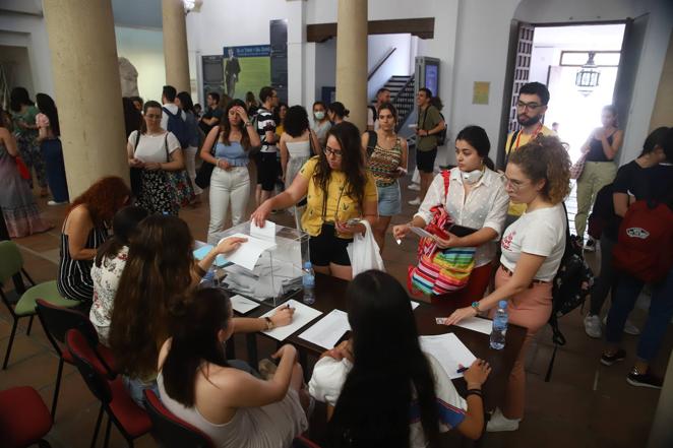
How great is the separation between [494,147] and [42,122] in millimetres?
7462

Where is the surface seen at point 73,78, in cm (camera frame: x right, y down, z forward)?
(-200, -111, 338)

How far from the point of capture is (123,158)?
12.2 ft

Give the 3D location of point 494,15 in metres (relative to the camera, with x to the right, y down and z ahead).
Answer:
(2.83, -3.73, 7.93)

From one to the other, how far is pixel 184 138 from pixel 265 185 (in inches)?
61.4

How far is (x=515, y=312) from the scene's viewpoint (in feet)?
7.39

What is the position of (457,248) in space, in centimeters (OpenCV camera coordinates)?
(70, 14, 254)

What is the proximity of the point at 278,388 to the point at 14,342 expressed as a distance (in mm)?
2800

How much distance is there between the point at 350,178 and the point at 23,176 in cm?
439

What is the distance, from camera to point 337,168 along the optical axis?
288 centimetres

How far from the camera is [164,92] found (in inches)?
257

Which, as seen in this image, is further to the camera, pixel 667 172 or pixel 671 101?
pixel 671 101

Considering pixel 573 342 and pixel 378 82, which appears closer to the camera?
pixel 573 342

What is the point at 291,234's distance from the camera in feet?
8.48

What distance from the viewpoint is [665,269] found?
2.87 meters

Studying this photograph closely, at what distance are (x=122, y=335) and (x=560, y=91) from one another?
17.1 meters

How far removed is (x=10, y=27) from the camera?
993 cm

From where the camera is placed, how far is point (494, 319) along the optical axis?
2.10 m

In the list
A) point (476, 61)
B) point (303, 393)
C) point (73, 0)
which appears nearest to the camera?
point (303, 393)

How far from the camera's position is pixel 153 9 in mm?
12742

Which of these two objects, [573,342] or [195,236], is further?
[195,236]

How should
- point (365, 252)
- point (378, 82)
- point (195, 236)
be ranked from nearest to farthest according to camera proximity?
1. point (365, 252)
2. point (195, 236)
3. point (378, 82)

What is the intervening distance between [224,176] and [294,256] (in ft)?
6.78
